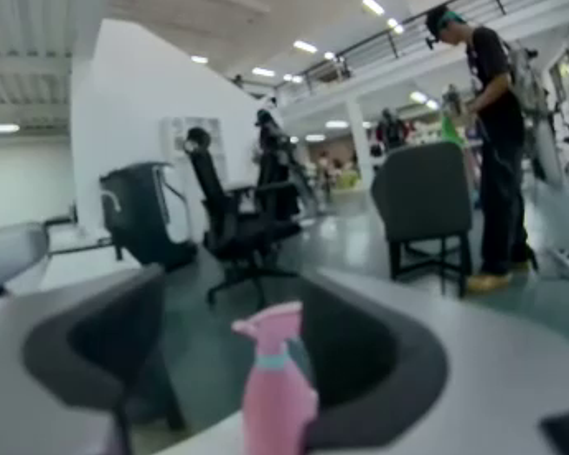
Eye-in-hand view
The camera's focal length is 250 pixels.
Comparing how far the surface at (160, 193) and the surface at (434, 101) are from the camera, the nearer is the surface at (160, 193).
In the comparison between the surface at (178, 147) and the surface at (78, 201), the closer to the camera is the surface at (78, 201).
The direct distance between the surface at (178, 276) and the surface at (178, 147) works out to 2.07 metres.
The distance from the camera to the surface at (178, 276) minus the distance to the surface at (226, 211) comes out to 0.66 metres.
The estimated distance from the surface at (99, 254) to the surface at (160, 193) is 1.10 metres.
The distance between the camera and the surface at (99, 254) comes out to 1.12 metres.
